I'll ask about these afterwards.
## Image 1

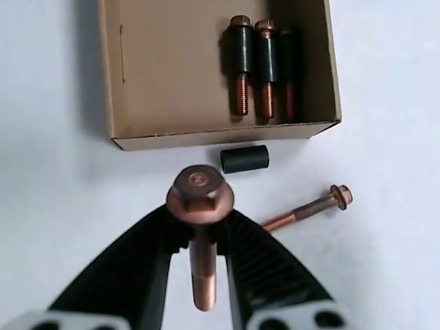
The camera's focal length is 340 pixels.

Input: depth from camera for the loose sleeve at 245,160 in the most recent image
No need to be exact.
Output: Around 269 millimeters
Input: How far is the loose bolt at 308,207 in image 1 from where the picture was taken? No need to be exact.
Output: Around 280 millimeters
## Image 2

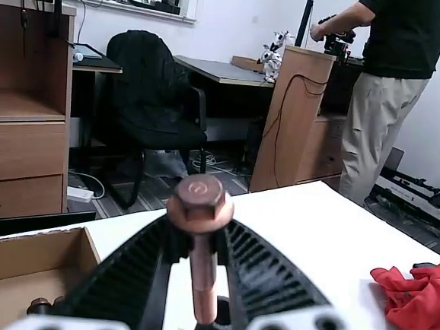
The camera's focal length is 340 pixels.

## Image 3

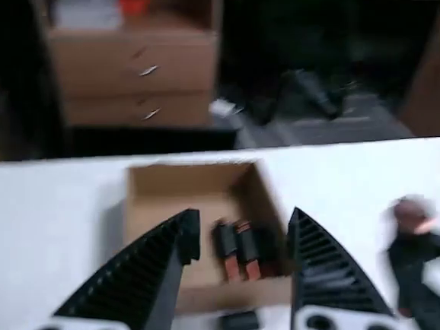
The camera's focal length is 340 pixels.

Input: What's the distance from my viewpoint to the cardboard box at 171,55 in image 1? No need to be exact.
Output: Around 293 millimeters
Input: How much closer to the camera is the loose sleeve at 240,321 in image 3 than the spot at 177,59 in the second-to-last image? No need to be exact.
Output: 2028 millimeters
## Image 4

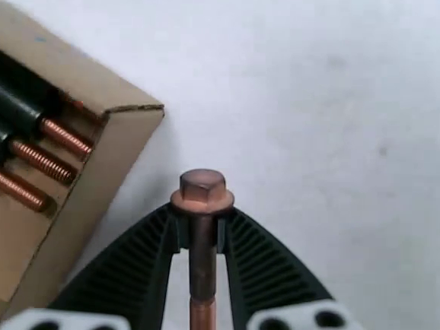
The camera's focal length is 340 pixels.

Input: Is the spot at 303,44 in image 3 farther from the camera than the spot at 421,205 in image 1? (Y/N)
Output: Y
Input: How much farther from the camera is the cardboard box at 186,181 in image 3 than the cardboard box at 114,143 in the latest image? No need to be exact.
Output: 285 millimeters
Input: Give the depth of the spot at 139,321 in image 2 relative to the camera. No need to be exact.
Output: Around 80 millimeters
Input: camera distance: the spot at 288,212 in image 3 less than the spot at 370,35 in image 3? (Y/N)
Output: Y
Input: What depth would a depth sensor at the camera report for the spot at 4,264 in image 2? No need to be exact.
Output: Around 367 millimeters
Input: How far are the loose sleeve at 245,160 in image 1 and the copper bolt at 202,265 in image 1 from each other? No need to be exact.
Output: Around 145 millimeters
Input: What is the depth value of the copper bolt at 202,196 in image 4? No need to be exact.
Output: Around 121 millimeters
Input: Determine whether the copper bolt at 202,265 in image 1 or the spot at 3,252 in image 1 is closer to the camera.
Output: The copper bolt at 202,265 in image 1
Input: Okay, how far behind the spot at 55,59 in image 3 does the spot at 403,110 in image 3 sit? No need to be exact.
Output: Around 943 millimeters
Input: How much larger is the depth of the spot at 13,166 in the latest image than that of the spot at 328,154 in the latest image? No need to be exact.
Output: Around 28 millimeters
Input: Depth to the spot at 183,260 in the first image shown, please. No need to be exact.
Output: Around 268 millimeters
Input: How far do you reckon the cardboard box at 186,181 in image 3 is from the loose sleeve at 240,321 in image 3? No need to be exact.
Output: Around 179 millimeters
